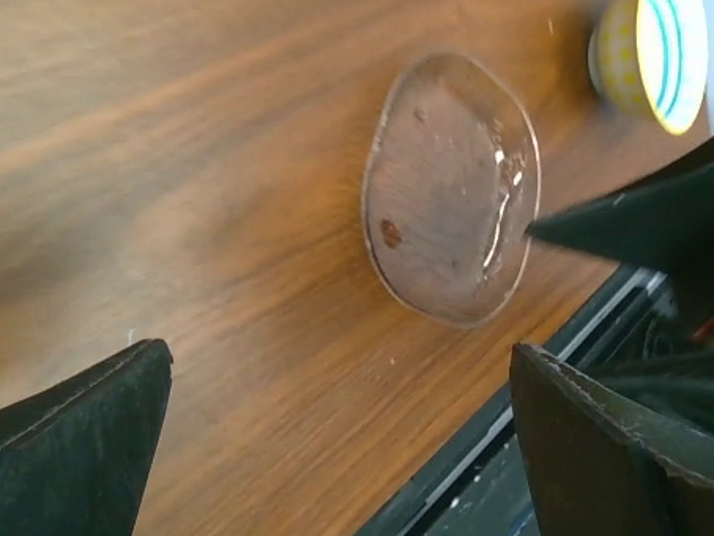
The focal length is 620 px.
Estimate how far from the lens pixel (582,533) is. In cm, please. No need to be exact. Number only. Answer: 10
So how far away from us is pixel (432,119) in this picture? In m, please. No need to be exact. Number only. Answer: 0.34
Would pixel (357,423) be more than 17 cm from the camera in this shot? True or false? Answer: True
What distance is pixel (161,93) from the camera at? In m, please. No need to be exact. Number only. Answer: 0.24
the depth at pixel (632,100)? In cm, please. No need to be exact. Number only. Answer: 42
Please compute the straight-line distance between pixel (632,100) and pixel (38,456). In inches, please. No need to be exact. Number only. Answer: 17
